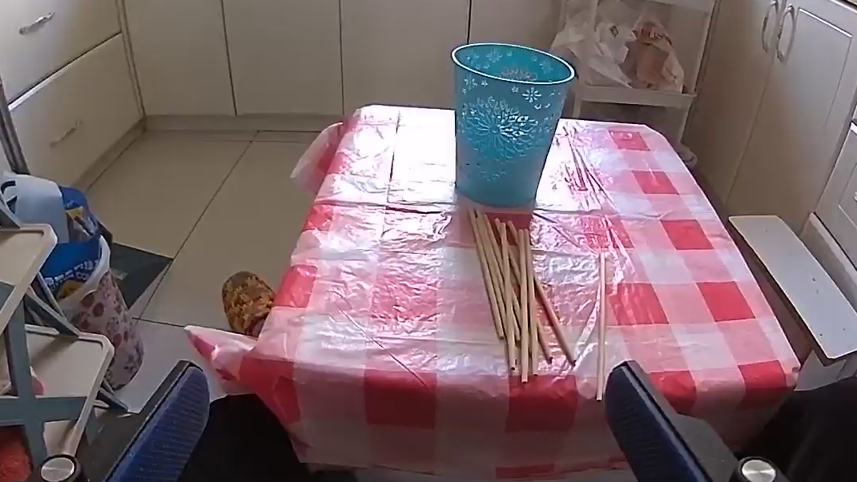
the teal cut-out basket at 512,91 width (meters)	0.11
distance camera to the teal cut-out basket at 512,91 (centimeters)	46
